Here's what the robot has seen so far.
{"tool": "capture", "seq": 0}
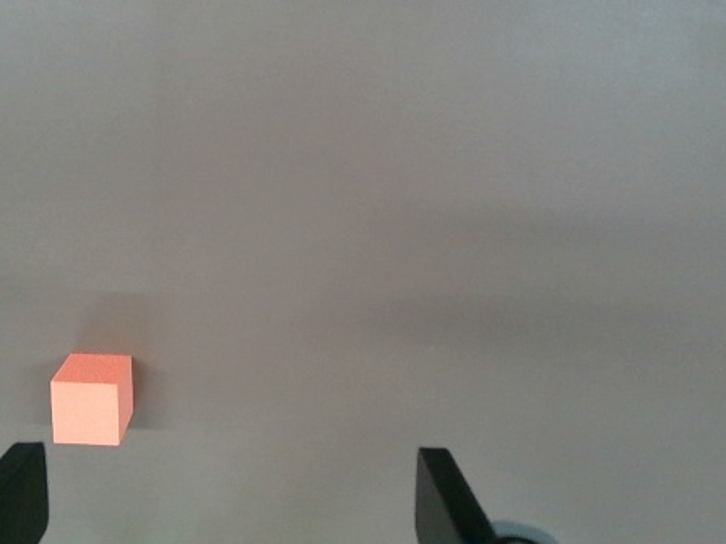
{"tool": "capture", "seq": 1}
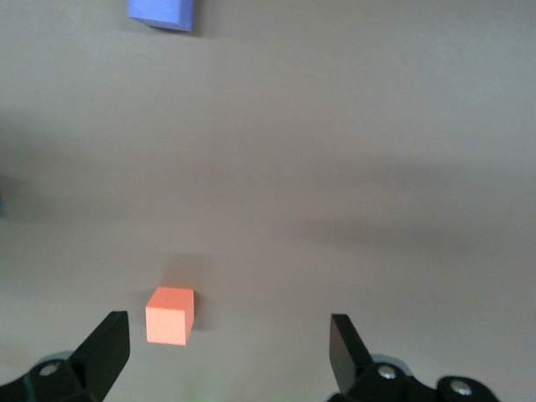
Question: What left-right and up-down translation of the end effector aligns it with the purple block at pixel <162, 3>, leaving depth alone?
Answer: That's 3.6 inches to the left and 9.8 inches up.

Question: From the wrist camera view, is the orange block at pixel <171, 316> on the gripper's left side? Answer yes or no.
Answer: Yes.

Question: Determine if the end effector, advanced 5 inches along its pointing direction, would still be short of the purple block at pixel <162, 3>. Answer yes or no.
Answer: Yes.

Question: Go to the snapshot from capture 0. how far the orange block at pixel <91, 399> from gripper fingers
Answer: Something like 17.1 inches.

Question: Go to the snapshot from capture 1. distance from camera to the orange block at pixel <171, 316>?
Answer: It's 20.2 inches away.

